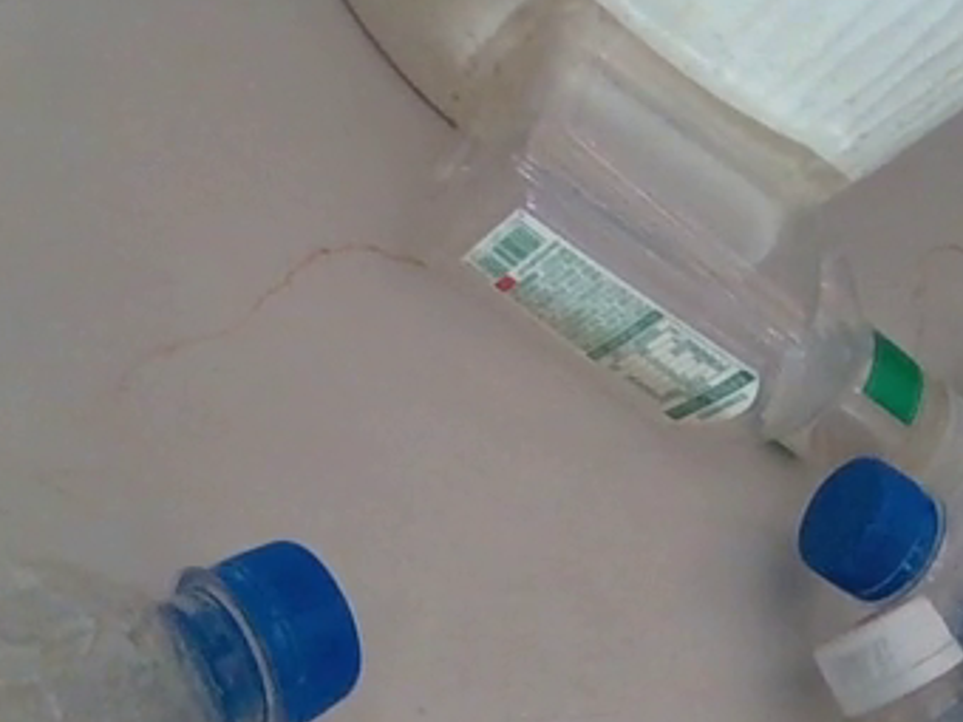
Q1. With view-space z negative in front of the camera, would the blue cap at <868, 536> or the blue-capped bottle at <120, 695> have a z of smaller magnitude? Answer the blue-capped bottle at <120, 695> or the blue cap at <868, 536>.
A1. the blue-capped bottle

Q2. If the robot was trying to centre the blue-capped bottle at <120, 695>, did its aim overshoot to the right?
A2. yes

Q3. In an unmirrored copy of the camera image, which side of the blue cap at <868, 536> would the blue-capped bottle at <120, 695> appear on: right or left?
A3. left

